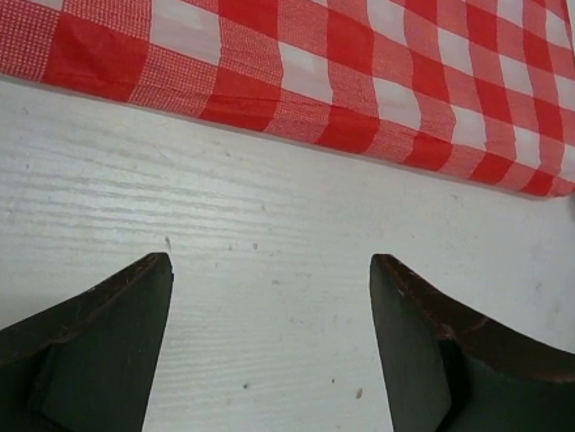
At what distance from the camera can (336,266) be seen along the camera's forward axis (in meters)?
0.27

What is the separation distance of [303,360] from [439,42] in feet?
0.71

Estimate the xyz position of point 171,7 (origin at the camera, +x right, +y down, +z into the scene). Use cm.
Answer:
(-4.7, -8.5, 20.6)

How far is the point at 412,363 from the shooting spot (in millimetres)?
104

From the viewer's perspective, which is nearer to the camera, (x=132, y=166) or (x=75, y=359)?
(x=75, y=359)

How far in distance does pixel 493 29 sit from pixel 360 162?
6.61 inches

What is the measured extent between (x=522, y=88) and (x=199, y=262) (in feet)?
0.91

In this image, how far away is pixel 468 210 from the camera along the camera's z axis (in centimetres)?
34.2

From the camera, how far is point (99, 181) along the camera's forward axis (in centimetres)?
20.1

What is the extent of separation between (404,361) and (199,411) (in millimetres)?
132

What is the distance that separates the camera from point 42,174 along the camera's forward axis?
0.19 metres

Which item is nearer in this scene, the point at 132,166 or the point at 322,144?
the point at 132,166

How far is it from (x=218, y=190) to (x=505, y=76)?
0.24m

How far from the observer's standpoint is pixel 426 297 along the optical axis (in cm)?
10.7

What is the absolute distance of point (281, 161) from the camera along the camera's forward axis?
10.01 inches

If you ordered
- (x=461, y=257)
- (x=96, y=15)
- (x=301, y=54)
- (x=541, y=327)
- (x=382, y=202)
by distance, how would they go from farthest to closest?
1. (x=541, y=327)
2. (x=461, y=257)
3. (x=382, y=202)
4. (x=301, y=54)
5. (x=96, y=15)

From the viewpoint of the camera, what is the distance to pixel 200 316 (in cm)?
22.0

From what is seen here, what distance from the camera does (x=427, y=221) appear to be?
12.42 inches

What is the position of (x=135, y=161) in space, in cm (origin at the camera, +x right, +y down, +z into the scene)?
(-6.3, -2.2, 21.1)

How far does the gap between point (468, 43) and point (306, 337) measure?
229 mm

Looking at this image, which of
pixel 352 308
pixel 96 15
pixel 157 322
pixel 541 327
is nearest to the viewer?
pixel 157 322

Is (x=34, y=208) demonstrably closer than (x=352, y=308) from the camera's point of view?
Yes

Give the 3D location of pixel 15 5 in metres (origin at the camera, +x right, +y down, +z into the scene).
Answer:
(-0.091, -0.070, 0.170)
